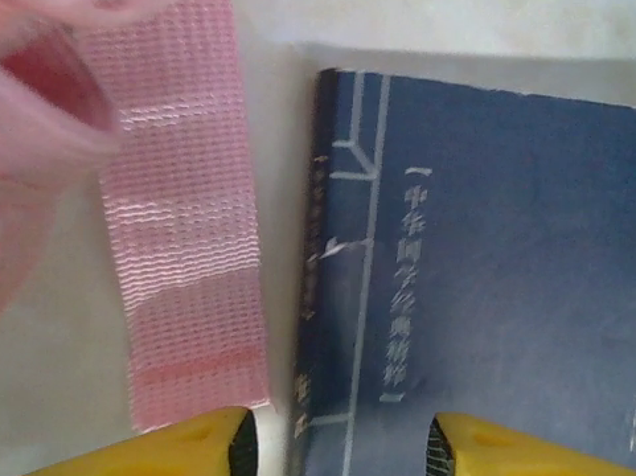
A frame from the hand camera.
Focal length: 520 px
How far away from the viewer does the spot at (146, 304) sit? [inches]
roughly 3.9 inches

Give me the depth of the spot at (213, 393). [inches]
roughly 4.2 inches

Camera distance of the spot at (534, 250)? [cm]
roughly 10.5 centimeters

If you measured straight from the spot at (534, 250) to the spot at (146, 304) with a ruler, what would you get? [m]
roughly 0.078 meters

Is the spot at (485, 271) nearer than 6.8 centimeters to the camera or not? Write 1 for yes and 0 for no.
0

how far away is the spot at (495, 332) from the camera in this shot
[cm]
roughly 10.7 centimeters

